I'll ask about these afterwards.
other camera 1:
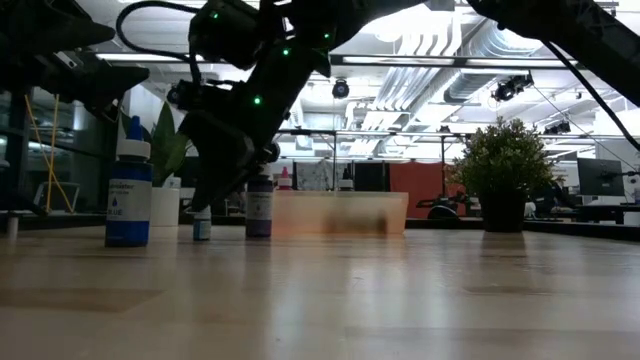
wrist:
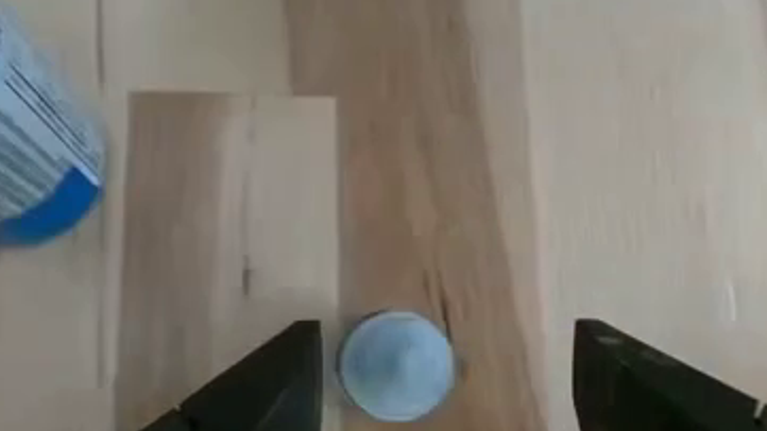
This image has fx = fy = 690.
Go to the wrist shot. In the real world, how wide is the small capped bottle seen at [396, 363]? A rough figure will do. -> 24 mm
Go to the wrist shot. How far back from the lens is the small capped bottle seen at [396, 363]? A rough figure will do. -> 135 mm
